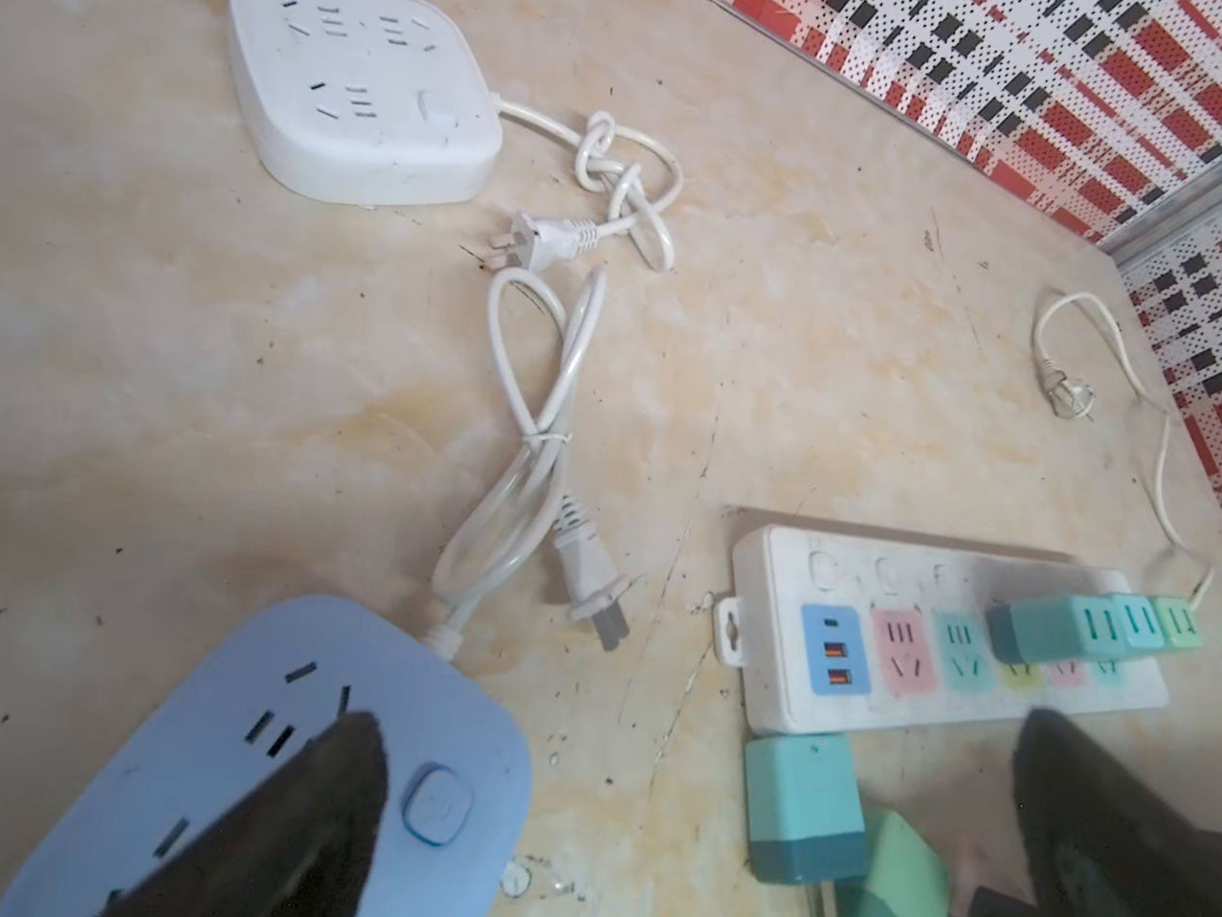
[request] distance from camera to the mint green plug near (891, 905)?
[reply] 24.1 cm
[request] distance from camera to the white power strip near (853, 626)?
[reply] 28.6 cm
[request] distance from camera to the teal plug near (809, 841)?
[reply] 23.6 cm
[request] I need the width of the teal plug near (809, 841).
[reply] 4.5 cm
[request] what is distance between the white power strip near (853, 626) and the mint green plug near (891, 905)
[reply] 9.4 cm
